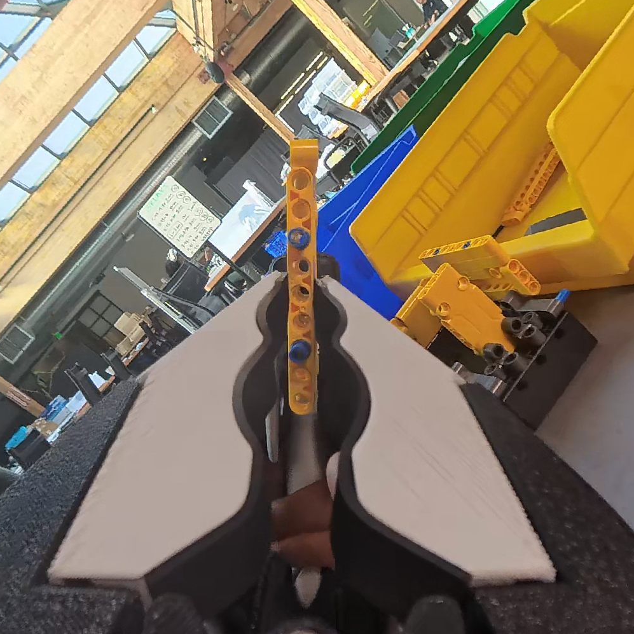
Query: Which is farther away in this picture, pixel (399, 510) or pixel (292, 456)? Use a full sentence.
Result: Of pixel (399, 510) and pixel (292, 456), the more remote from the camera is pixel (292, 456).
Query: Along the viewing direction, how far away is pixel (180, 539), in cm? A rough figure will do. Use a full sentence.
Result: The distance from the camera to pixel (180, 539) comes out to 7 centimetres.
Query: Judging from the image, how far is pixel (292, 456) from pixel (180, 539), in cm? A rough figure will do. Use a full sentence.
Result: The distance from pixel (292, 456) to pixel (180, 539) is 18 centimetres.
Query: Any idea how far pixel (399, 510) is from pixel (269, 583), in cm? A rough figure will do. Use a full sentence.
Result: The straight-line distance between pixel (399, 510) and pixel (269, 583) is 18 centimetres.
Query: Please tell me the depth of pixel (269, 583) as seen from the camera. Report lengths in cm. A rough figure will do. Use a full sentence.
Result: Pixel (269, 583) lies at roughly 22 centimetres from the camera.
